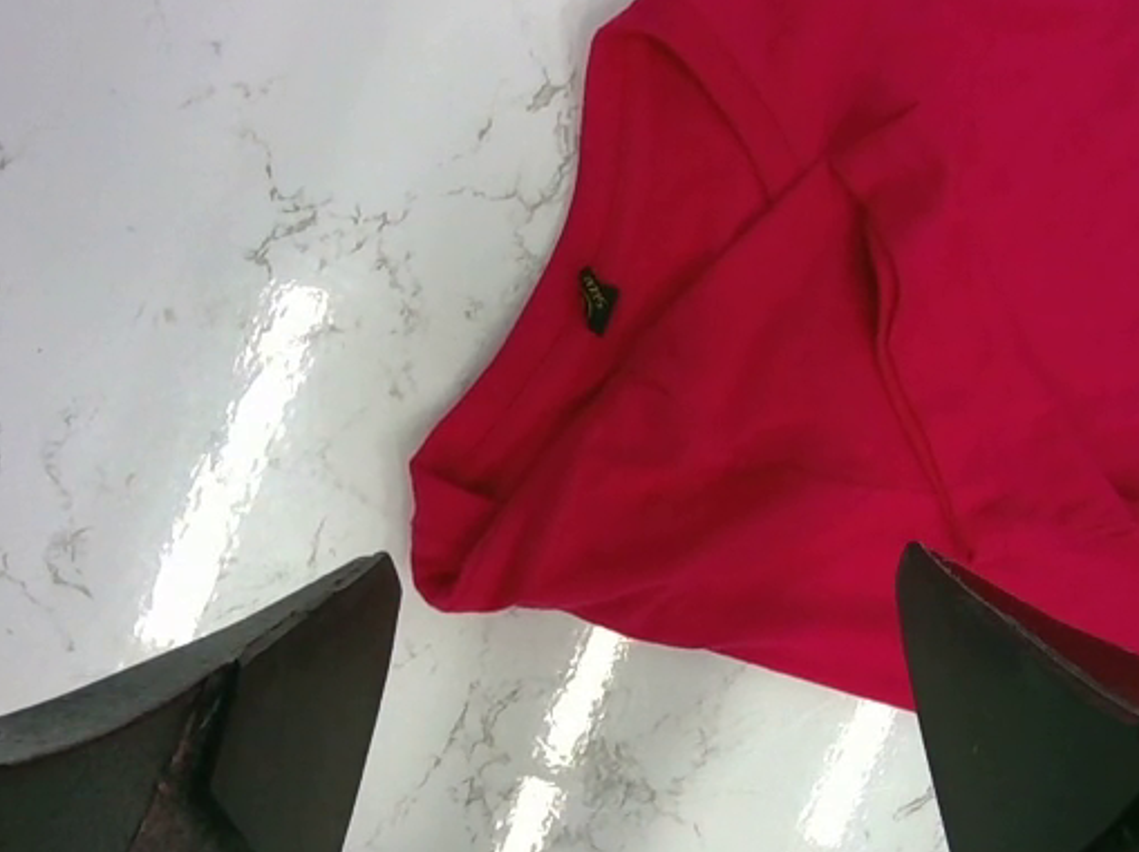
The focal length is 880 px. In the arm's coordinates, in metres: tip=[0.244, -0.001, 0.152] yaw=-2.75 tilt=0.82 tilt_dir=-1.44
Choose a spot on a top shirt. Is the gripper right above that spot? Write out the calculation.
Top shirt: pixel (956, 251)
Spot straight below the gripper: (538, 486)
Gap right in the image ≈ 0.150 m
Gap up in the image ≈ 0.078 m
Image right, in the arm's axes = (cos(yaw), sin(yaw)) = (cos(-2.75), sin(-2.75)) = (-0.924, -0.382)
Image up, in the arm's axes = (-sin(yaw), cos(yaw)) = (0.382, -0.924)
Move = gap right * image right + gap up * image up = 0.150 * (-0.924, -0.382) + 0.078 * (0.382, -0.924) = (-0.109, -0.129) m
Goal = tip + move = (0.244, -0.001) + (-0.109, -0.129) = (0.135, -0.130) m
Distance to move = sqrt((-0.109)^2 + (-0.129)^2) = 0.169 m
Lined up (within 0.02 m)? 0.169 >= 0.02, so no
